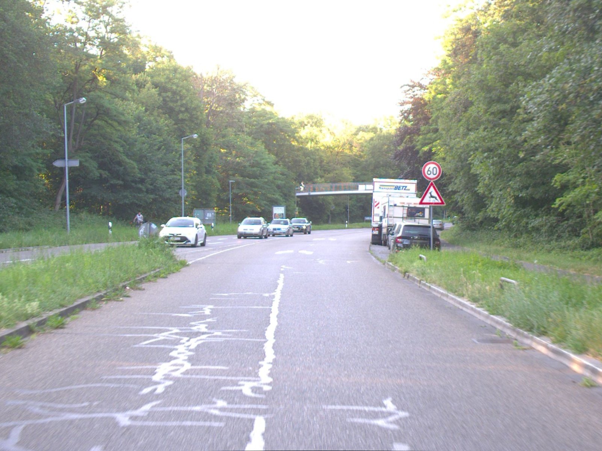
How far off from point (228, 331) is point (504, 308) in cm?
407

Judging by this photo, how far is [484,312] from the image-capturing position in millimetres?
19693

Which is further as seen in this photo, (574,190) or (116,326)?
(574,190)

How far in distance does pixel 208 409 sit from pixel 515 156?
41.9 m

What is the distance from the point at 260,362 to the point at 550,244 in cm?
3804

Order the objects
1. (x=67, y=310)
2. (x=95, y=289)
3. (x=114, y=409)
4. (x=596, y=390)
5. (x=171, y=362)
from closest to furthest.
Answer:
(x=114, y=409)
(x=596, y=390)
(x=171, y=362)
(x=67, y=310)
(x=95, y=289)

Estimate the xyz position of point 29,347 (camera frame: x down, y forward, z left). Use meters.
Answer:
(1.36, 14.53, 3.05)

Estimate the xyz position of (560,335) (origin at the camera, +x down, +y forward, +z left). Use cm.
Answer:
(126, 1477, -298)

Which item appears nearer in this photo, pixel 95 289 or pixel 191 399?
pixel 191 399

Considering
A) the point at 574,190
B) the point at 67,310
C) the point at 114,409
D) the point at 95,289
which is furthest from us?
the point at 574,190

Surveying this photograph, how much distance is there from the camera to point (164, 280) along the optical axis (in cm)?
2886

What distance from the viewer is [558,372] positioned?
1297 centimetres

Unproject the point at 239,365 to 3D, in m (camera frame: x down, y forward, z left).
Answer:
(1.45, 13.40, 0.64)

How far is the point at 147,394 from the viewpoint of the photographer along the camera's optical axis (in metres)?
11.1

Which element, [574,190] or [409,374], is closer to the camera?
[409,374]

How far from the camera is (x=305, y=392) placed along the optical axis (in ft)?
37.1

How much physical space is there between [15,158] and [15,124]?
1833mm

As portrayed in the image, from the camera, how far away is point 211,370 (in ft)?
42.5

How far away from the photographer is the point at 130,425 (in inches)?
375

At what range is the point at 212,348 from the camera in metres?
14.9

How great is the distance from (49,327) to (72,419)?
6.89m

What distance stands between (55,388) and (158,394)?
102 cm

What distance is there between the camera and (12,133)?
7132cm
